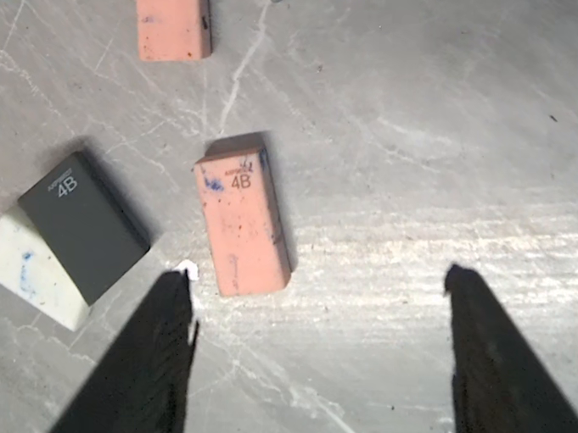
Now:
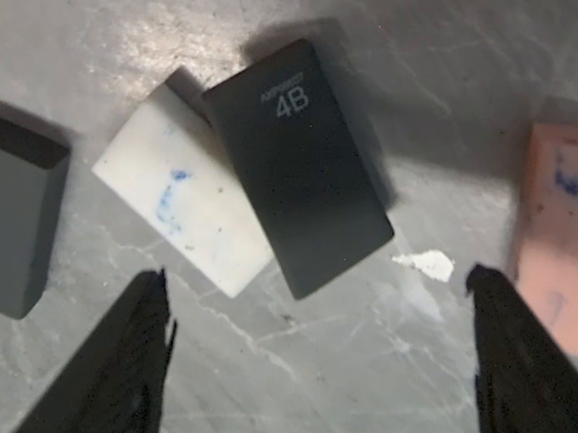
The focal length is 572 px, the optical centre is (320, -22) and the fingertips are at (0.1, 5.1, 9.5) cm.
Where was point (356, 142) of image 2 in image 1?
[119, 202]
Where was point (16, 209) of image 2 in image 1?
out of view
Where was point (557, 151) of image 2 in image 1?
[201, 167]
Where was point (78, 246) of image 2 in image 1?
out of view
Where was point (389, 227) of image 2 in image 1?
[145, 247]
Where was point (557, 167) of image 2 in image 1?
[203, 176]
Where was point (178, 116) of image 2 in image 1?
[19, 218]
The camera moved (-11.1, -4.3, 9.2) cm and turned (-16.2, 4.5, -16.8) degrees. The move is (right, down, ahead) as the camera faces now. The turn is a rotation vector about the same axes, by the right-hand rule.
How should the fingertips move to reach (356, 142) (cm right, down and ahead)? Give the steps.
In image 1: (119, 202)
Lens distortion: small
With the camera's turn undone = (119, 202) rotated by (16.2, -4.5, 16.8) degrees = (47, -35)
Disparity in x = 47 − 356 = -309 px
Pixels from centre = 47 − 320 = -273 px
Depth = (focal length × move right − pixels from centre × move ahead) ÷ disparity = (572 × (-11.1) − (-273) × 9.2) ÷ (-309) = (-6349.2 − (-2511.6)) ÷ (-309) = -3837.6 ÷ (-309) = 12.4 cm
Right of the camera ≈ 0.8 cm
Down from the camera ≈ 3.3 cm
Offset = (right, down, depth) − fingertips = (0.8, 3.3, 12.4) − (0.1, 5.1, 9.5) = (0.7, -1.8, 2.9) cm
Would closing now pinch that exact spot? no
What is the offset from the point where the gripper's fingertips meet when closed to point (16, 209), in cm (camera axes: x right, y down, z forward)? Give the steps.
In image 1: out of view, so can't triangulate
Estimated depth ≈ 14.1 cm
Right of the camera ≈ -7.5 cm
Down from the camera ≈ 5.3 cm
Offset = (right, down, depth) − fingertips = (-7.5, 5.3, 14.1) − (0.1, 5.1, 9.5) = (-7.6, 0.2, 4.6) cm
Would closing now pinch that exact spot? no
